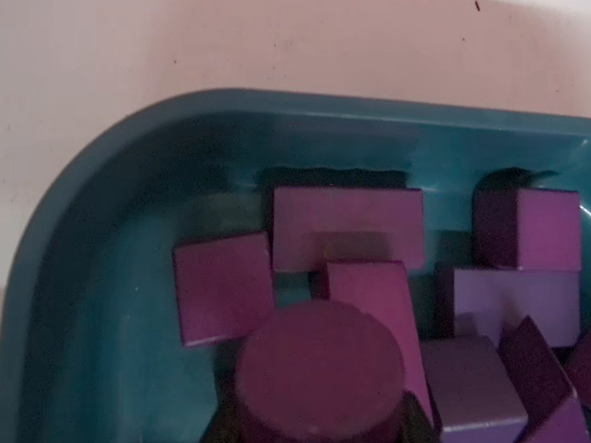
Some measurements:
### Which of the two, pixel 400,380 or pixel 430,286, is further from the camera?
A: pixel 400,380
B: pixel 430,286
B

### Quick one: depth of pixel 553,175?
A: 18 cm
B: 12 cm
A

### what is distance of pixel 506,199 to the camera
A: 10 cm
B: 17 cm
B

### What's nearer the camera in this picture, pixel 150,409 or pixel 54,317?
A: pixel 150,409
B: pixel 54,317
B

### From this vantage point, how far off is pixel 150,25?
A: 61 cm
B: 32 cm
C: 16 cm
C

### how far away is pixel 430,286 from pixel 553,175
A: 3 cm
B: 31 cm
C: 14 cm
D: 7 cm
D

